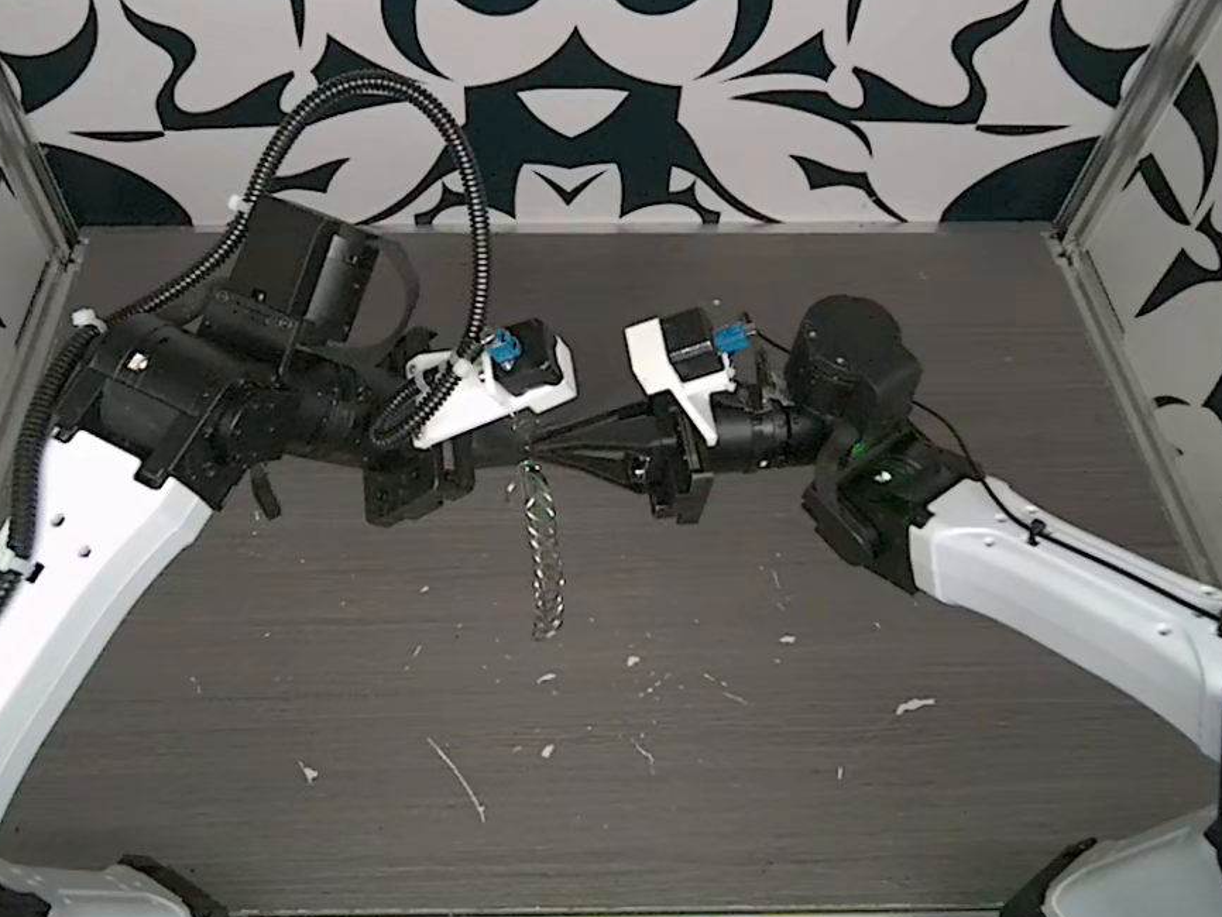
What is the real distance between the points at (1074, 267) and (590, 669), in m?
0.78
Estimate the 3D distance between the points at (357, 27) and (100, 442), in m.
0.72
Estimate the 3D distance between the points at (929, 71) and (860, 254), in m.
0.23
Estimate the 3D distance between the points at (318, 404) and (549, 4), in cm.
63.8
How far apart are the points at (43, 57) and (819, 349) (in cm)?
87.5
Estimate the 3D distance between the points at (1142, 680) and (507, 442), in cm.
34.4
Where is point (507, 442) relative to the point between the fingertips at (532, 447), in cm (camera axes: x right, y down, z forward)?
-1.5, -0.6, -2.8
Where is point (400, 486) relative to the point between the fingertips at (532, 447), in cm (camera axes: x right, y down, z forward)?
-7.4, 1.3, -7.7
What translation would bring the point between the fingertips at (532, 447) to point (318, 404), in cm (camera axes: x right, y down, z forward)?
-11.0, -3.5, -12.2
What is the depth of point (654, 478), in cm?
66.0
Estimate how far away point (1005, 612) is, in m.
0.57
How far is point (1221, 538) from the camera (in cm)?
102.9
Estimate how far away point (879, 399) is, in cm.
58.5
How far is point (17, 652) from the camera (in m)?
0.41
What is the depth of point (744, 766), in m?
0.86
